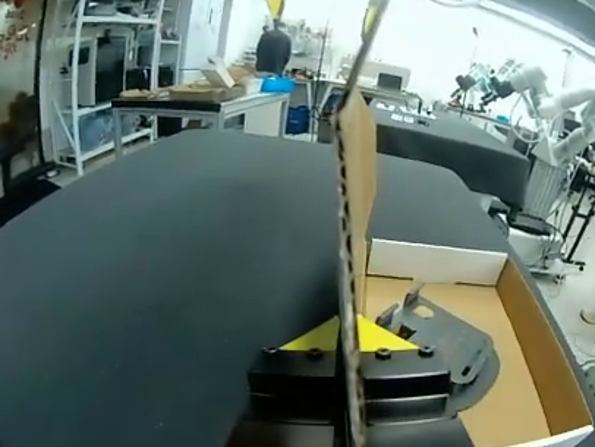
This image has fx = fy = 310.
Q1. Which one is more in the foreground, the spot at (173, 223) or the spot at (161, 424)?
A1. spot at (161, 424)

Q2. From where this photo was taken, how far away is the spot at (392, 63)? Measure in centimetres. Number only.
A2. 392

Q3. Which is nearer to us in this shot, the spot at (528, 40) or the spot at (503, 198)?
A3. spot at (503, 198)

